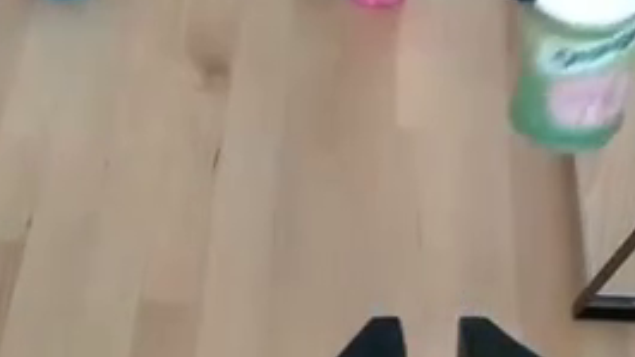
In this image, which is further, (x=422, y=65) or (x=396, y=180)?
(x=422, y=65)

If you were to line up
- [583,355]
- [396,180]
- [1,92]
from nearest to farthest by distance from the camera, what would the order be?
[583,355] → [396,180] → [1,92]

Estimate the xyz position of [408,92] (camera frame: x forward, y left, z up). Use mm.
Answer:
(671, -79, 74)

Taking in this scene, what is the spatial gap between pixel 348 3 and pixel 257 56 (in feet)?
0.332

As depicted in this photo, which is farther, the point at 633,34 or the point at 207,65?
the point at 207,65

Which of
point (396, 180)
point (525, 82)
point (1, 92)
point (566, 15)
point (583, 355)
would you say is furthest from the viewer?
point (1, 92)

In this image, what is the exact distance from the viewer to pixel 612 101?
43.8cm

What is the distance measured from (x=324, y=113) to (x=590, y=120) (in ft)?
0.871

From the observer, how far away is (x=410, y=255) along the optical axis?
59.5cm

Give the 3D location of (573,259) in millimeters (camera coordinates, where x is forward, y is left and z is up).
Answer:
(591, -198, -63)

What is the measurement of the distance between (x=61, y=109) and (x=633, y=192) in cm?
46.6

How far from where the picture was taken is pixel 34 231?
0.609 m

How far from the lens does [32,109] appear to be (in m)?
0.666

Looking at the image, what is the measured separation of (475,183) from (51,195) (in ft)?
1.113

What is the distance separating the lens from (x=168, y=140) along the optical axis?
0.649 meters

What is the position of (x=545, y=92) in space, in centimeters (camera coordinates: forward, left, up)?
(43.0, -12.7, 4.8)

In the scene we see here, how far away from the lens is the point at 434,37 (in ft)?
2.298

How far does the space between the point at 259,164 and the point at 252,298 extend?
0.116 metres

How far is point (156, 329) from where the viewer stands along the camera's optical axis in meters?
0.568

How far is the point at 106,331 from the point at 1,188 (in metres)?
0.156

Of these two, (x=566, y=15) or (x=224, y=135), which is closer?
(x=566, y=15)

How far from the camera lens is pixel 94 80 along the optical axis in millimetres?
681

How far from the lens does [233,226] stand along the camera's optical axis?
0.609 meters
